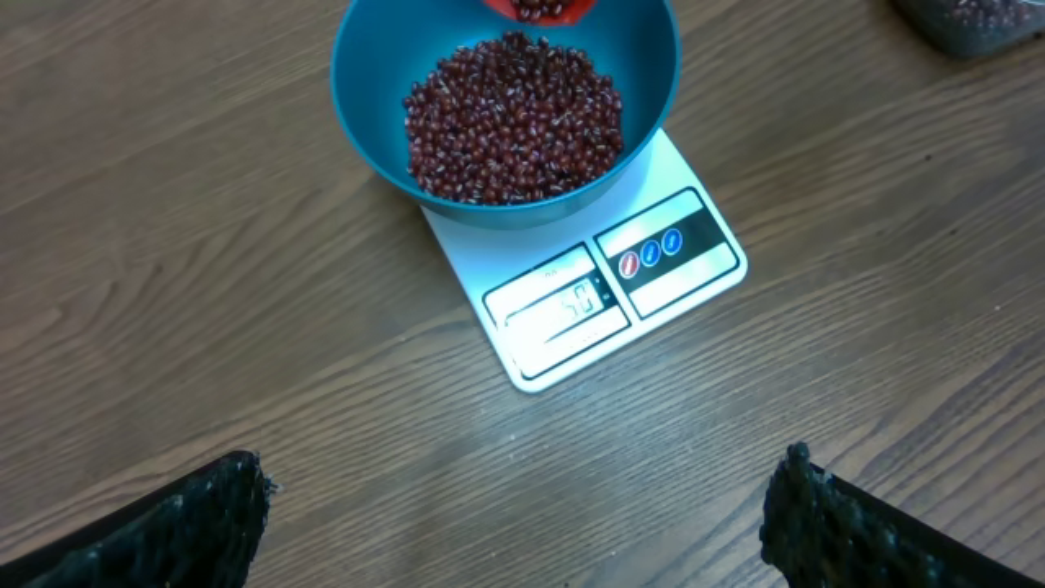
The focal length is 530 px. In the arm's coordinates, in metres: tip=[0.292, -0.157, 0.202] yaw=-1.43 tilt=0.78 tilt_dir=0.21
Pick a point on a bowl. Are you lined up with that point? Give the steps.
Bowl: at (377, 115)
Spot straight below the gripper: (546, 474)
Offset right in the image ≈ -0.089 m
Offset up in the image ≈ 0.184 m
Image right, in the arm's axes = (cos(yaw), sin(yaw)) = (cos(-1.43), sin(-1.43)) = (0.140, -0.990)
Image up, in the arm's axes = (-sin(yaw), cos(yaw)) = (0.990, 0.140)
Move = offset right × image right + offset up × image up = -0.089 × (0.140, -0.990) + 0.184 × (0.990, 0.140) = (0.170, 0.114) m
New position = tip + move = (0.292, -0.157) + (0.170, 0.114) = (0.462, -0.043) m
Distance to move = √(0.170² + 0.114²) = 0.205 m
Lined up (within 0.02 m)? 0.205 ≥ 0.02, so no
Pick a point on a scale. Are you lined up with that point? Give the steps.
Scale: at (686, 270)
Spot straight below the gripper: (546, 474)
Offset right in the image ≈ 0.081 m
Offset up in the image ≈ 0.112 m
Image right, in the arm's axes = (cos(yaw), sin(yaw)) = (cos(-1.43), sin(-1.43)) = (0.140, -0.990)
Image up, in the arm's axes = (-sin(yaw), cos(yaw)) = (0.990, 0.140)
Move = offset right × image right + offset up × image up = 0.081 × (0.140, -0.990) + 0.112 × (0.990, 0.140) = (0.122, -0.065) m
New position = tip + move = (0.292, -0.157) + (0.122, -0.065) = (0.414, -0.222) m
Distance to move = √(0.122² + (-0.065)²) = 0.138 m
Lined up (within 0.02 m)? 0.138 ≥ 0.02, so no
